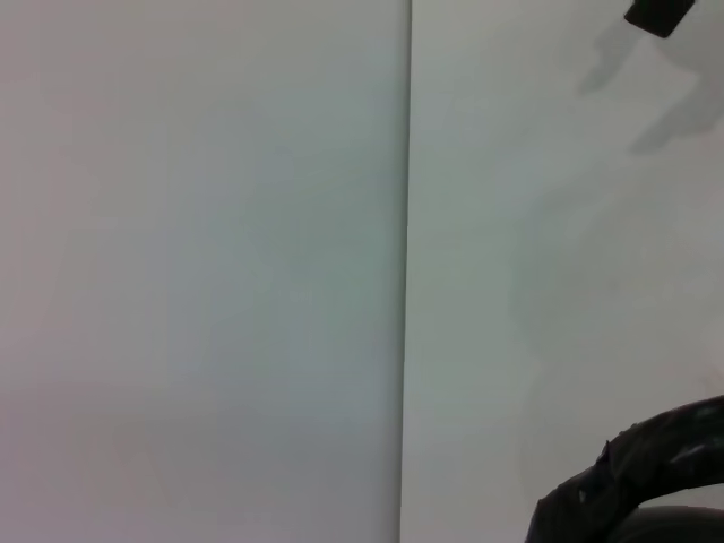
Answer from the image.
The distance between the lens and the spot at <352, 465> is sixteen inches.
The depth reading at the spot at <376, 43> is twenty inches.
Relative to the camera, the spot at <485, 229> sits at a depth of seventeen inches.
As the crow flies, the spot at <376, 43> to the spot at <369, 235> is six inches.
